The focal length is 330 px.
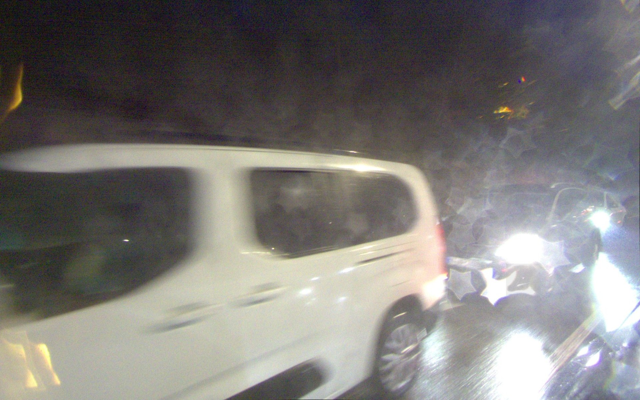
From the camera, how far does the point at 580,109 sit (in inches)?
1020

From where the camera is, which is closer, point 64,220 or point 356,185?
point 64,220

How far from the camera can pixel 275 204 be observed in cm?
186

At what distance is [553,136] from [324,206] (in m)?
30.3

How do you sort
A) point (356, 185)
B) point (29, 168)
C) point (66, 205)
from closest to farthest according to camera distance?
point (29, 168)
point (66, 205)
point (356, 185)

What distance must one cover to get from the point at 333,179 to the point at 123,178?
4.03ft

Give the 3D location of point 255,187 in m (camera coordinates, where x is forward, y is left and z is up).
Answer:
(1.80, 0.33, 0.05)

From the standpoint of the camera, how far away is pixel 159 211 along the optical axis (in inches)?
60.4

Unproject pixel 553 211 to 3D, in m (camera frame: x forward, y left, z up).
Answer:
(6.14, -4.41, -0.27)

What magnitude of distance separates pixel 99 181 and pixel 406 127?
18004mm

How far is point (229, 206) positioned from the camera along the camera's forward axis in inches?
65.9

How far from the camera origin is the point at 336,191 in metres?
2.18

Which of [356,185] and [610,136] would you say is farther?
[610,136]

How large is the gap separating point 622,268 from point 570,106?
25.9 metres

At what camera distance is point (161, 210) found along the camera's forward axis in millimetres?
1602

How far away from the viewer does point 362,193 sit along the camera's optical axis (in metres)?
2.35

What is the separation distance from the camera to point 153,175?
1.46 metres

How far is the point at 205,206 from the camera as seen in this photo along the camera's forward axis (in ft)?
5.14

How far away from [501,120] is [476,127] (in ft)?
13.1

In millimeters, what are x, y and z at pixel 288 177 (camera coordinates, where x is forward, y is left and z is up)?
(1953, 162, 107)

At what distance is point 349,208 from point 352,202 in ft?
0.15

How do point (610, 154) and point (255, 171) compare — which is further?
point (610, 154)

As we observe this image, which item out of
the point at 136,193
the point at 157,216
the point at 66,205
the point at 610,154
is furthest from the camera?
the point at 610,154
